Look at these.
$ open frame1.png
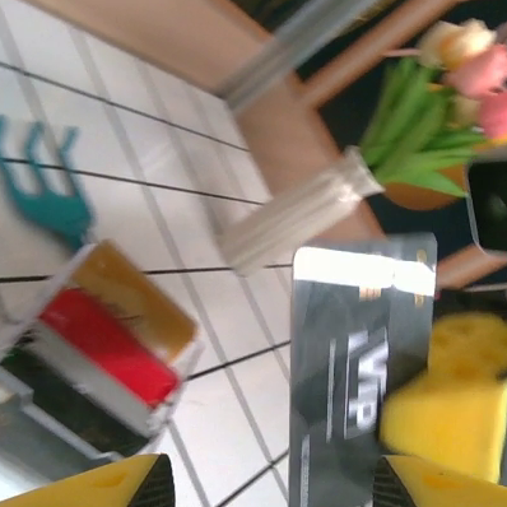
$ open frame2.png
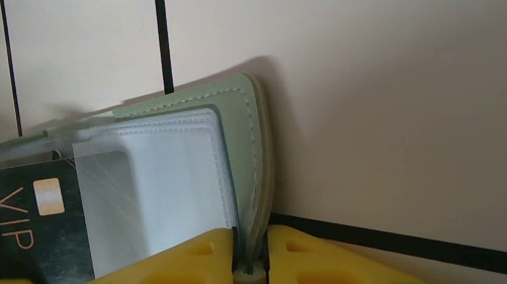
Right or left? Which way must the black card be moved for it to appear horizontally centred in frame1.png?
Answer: left
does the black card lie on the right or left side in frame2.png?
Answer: left
